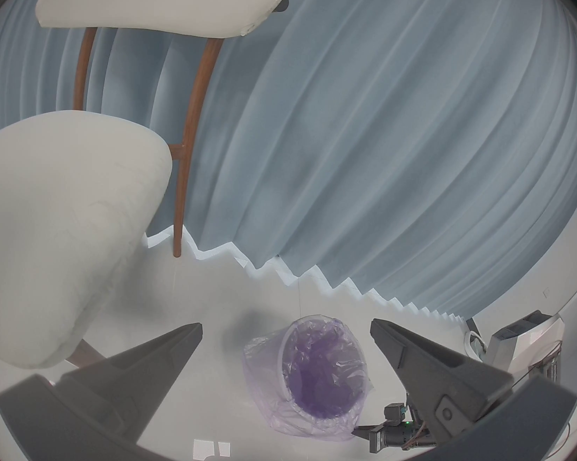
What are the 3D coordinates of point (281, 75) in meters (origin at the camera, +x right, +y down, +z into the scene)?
(-0.013, -0.330, 0.314)

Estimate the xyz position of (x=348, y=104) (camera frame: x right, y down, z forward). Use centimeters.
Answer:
(13.3, -27.6, 34.0)

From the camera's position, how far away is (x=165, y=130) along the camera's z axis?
344 millimetres

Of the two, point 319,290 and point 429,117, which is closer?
point 429,117

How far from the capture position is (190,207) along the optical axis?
574mm

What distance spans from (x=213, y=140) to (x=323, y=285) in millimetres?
737

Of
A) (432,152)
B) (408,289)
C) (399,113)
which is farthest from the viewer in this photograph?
(408,289)

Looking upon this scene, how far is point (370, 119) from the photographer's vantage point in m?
0.427

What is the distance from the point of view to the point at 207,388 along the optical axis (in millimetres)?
341

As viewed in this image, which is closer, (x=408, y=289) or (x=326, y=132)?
(x=326, y=132)

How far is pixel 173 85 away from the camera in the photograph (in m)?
0.285

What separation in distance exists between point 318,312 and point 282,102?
73.4 cm

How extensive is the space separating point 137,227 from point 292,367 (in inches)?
12.76

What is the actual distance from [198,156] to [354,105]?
434mm

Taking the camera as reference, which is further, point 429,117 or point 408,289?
point 408,289

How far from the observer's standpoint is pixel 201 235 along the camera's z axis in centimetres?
55.7

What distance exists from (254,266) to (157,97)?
0.591 meters

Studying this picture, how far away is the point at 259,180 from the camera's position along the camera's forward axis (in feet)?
1.799

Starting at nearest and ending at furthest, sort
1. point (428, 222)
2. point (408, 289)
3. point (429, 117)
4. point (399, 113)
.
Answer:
point (429, 117), point (399, 113), point (428, 222), point (408, 289)

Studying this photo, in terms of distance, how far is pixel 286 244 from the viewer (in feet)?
2.377

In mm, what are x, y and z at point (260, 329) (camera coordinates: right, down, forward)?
(-88, 322, 535)

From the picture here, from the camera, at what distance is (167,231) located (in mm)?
599

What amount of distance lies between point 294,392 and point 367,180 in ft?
1.723
